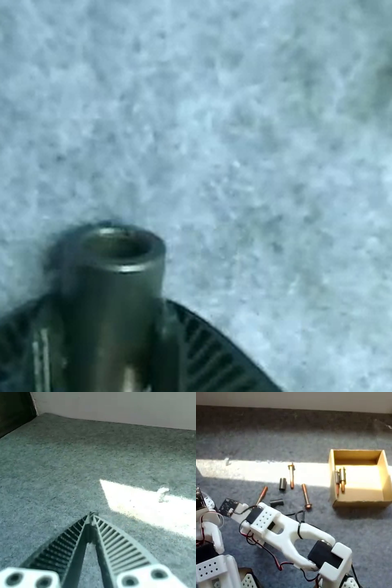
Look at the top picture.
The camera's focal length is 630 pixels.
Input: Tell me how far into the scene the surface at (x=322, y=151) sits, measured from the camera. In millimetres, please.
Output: Maybe 112 mm.
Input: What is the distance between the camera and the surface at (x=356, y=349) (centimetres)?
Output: Its depth is about 13 cm.
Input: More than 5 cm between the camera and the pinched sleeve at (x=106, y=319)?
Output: yep
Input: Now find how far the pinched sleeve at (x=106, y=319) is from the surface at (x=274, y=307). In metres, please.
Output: Straight line: 0.04 m.
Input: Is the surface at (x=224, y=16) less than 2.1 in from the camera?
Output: nope
